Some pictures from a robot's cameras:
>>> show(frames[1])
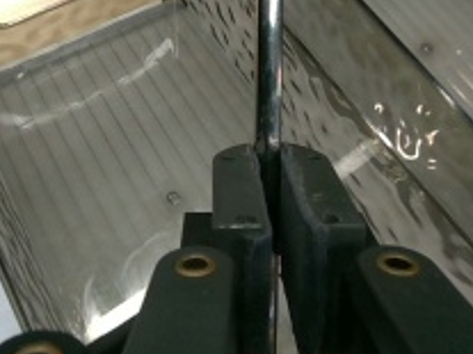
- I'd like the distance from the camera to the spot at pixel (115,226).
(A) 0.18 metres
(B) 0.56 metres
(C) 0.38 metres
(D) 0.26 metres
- D
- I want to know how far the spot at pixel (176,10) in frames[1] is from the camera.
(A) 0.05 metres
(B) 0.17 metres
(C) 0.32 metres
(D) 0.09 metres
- C
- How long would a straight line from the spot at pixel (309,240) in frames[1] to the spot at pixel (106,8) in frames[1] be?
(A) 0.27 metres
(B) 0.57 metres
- A
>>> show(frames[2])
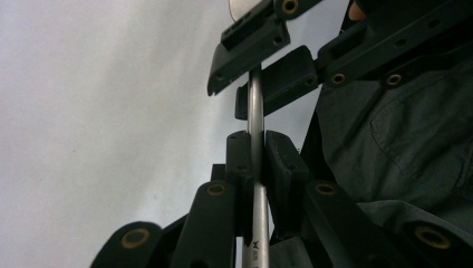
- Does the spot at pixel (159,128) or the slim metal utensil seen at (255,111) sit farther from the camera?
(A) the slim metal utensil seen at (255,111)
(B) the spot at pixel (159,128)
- B
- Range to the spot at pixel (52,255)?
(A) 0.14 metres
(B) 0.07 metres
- A
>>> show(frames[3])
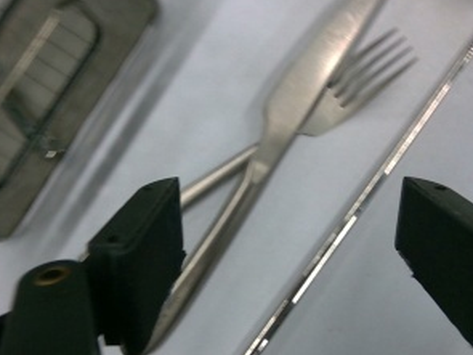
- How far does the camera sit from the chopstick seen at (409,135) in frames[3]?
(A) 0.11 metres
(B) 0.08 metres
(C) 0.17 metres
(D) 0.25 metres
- C
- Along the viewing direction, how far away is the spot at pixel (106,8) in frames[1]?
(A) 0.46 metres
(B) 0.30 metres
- B
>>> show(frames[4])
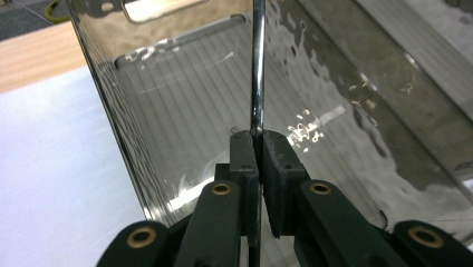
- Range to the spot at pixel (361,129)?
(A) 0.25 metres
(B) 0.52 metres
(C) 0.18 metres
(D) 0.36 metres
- C
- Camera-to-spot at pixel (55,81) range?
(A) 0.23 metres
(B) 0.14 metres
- A
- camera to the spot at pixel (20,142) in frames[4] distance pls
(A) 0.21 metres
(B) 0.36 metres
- A
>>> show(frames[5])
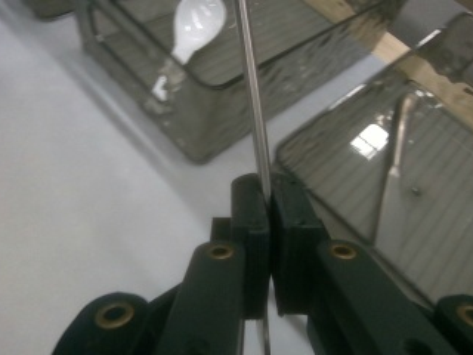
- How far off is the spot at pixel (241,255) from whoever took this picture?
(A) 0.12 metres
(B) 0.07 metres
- B
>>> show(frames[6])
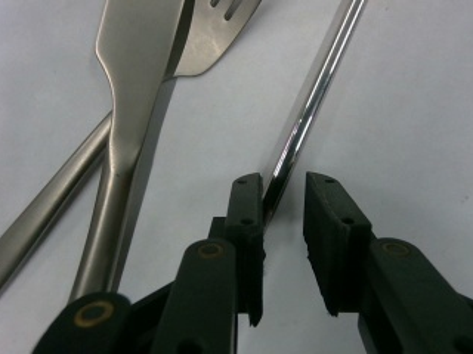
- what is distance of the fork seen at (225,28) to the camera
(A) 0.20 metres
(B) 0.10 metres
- B
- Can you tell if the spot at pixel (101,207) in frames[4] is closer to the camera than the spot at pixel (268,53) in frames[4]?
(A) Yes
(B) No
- A
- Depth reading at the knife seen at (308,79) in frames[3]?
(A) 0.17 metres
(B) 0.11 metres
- A
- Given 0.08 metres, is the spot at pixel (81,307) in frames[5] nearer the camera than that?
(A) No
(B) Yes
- A
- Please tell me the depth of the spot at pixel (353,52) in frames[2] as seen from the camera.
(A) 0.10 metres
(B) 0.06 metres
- A
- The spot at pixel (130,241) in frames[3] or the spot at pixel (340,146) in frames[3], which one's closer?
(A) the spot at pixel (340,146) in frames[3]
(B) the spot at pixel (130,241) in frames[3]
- B
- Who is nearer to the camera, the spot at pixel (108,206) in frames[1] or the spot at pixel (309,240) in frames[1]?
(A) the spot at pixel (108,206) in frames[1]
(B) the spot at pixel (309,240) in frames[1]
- B
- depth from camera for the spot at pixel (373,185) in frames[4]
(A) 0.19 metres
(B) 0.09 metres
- A
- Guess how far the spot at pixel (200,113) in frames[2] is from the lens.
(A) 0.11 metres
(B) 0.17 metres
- B
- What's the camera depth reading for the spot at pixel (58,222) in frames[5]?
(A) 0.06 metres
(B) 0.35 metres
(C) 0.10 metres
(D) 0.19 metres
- D
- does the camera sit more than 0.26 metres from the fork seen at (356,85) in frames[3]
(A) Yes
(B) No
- B
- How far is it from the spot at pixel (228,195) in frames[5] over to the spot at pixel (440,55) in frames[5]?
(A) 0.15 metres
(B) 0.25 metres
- B
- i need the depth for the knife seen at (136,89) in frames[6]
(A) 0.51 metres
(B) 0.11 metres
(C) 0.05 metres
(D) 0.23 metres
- B
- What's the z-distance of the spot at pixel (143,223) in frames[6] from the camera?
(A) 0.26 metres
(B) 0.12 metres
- B
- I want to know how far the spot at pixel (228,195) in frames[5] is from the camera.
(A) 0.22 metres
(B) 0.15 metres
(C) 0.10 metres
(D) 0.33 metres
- A
